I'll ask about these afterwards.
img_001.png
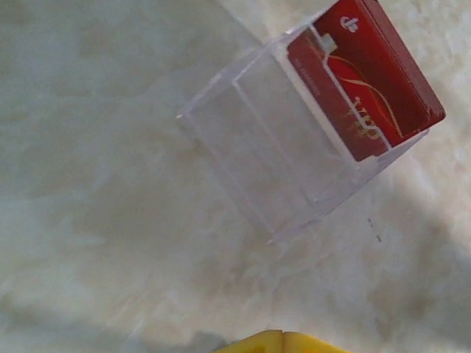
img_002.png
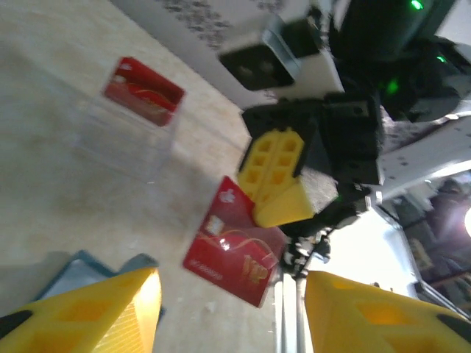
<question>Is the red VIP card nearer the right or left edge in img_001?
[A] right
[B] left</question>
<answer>A</answer>
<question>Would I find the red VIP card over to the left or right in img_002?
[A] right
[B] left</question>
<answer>B</answer>
